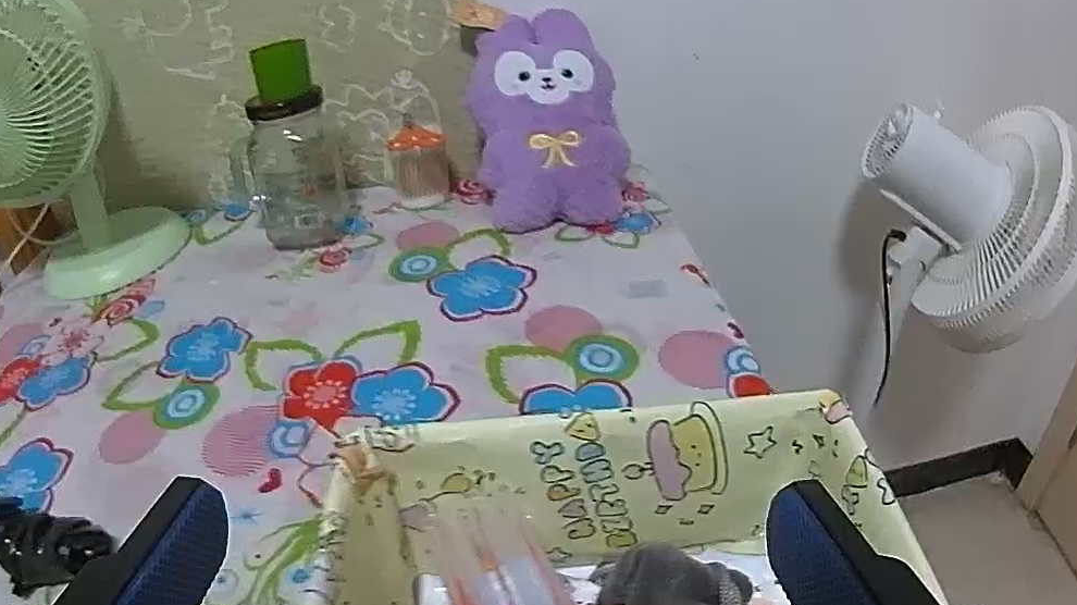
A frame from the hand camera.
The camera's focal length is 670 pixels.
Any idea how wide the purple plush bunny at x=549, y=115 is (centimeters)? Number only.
13.1

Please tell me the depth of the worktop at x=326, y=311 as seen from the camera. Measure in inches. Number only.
19.9

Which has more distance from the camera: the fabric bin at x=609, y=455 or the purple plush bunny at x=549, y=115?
purple plush bunny

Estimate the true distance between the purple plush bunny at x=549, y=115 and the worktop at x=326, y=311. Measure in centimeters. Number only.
25.5

